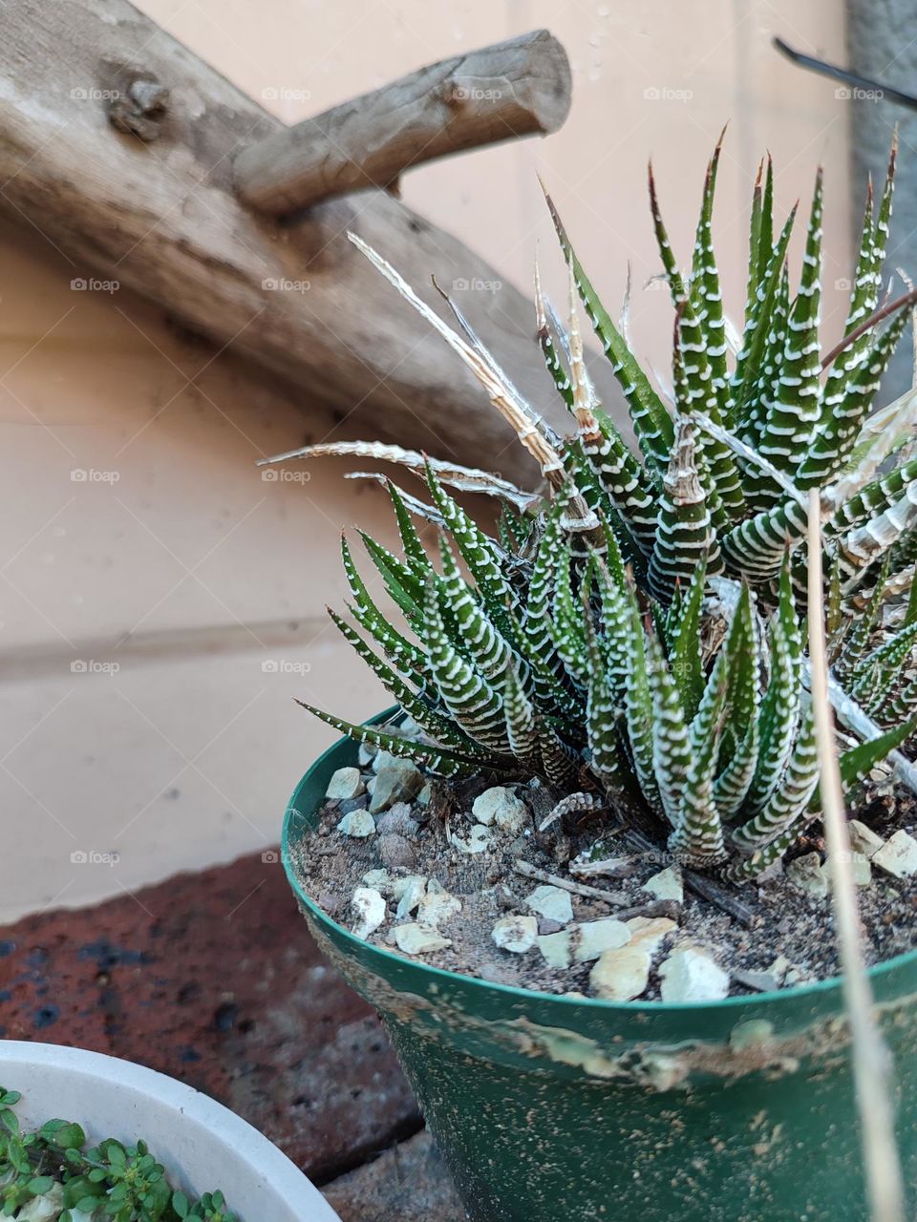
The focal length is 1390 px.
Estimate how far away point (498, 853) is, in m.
0.355
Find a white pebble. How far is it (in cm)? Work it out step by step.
Position in the image: (693, 978)
Edge pixels: (659, 972), (728, 984)
Size in pixels = sqrt((728 - 659)^2 + (984 - 972)^2) = 70 px
Real size: about 1.5 cm
Depth = focal length * real size / size in pixels = 1390 * 1.5 / 70 = 29.8 cm
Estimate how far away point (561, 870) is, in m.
0.345
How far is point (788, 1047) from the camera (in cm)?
29.2
